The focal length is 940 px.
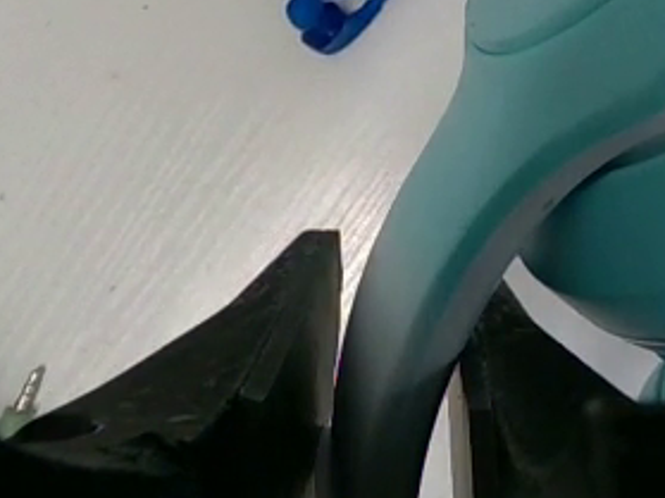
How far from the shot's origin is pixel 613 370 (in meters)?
0.296

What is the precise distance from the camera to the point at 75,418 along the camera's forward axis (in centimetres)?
8.3

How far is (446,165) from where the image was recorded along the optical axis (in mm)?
96

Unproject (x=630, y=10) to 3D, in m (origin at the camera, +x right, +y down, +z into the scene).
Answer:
(0.026, -0.020, 0.077)

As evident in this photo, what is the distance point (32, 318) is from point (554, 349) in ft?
0.841

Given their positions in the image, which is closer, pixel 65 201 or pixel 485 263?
pixel 485 263

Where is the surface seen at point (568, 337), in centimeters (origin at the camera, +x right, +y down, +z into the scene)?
(7.6, 2.8, 29.8)

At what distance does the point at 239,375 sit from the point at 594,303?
0.037 m

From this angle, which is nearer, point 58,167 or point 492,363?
point 492,363

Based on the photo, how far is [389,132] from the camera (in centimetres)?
30.3

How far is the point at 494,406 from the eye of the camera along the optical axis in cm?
8.4

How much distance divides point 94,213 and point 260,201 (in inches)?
2.19

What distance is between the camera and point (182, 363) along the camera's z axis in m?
0.097

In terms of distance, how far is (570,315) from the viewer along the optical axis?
296mm

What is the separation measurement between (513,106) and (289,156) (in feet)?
0.730

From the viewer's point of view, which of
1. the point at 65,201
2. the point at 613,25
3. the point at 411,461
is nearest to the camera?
the point at 613,25

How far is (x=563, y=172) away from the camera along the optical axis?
0.084 meters

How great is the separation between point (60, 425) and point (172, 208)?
237 millimetres

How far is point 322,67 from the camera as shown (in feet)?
0.998

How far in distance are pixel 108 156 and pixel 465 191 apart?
242 millimetres

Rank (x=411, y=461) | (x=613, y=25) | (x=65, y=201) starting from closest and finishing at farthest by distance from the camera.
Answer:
(x=613, y=25), (x=411, y=461), (x=65, y=201)

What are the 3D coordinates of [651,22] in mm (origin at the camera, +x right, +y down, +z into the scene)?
(27, -19, 75)
